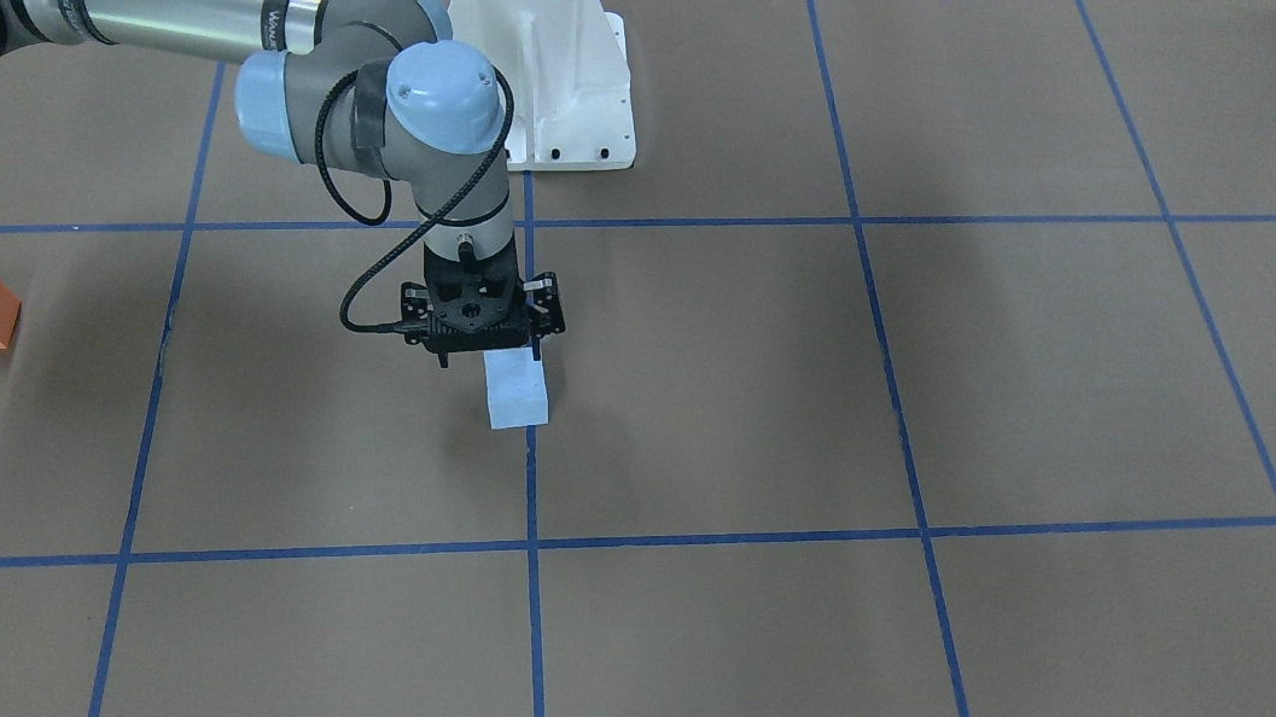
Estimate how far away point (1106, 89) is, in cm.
113.4
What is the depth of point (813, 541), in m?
0.849
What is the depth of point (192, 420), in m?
0.875
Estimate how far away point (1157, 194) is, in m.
1.067
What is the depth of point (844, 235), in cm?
101.2
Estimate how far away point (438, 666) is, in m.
0.779
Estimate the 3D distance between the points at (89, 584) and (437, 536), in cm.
33.1
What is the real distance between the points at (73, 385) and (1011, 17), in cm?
130.8
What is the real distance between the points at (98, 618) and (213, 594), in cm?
10.4
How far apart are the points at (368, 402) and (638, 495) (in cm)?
30.2
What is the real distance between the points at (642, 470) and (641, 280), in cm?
23.8
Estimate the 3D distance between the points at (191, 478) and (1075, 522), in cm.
91.6
